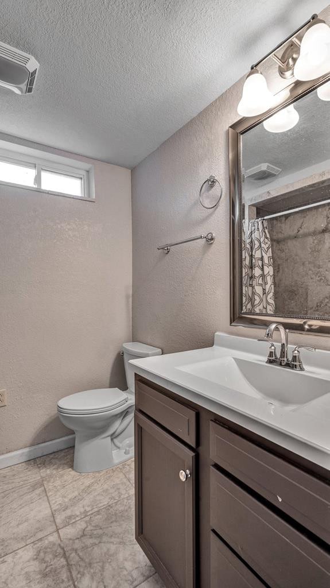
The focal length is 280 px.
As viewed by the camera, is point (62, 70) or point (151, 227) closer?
point (62, 70)

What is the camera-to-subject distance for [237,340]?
4.44 ft

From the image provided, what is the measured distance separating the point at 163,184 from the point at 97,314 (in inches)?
44.7

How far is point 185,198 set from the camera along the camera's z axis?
179 cm

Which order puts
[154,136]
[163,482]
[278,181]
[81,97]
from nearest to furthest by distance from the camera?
[163,482]
[278,181]
[81,97]
[154,136]

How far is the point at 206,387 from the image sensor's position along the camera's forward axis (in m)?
0.83

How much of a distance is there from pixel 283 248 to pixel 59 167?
6.18ft

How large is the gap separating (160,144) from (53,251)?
43.8 inches

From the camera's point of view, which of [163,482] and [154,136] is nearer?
[163,482]

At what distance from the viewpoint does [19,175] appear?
2.08 metres

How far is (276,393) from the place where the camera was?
1023mm

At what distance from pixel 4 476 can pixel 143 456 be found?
1.26 metres

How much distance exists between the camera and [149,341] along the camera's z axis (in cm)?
219

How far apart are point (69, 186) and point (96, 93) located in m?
0.90

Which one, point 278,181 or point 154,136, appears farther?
point 154,136

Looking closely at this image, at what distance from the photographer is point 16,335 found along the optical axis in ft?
6.30

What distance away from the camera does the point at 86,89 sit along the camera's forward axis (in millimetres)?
1503

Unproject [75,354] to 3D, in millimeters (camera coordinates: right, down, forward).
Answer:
(-695, 470, 2164)

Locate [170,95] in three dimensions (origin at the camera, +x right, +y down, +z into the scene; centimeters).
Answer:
(3, -110, 154)

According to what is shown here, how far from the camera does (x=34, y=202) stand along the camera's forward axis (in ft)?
6.53

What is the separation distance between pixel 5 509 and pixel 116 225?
2002 millimetres

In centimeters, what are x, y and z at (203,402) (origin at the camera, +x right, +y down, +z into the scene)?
(11, 31, 80)

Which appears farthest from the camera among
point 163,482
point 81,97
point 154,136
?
point 154,136
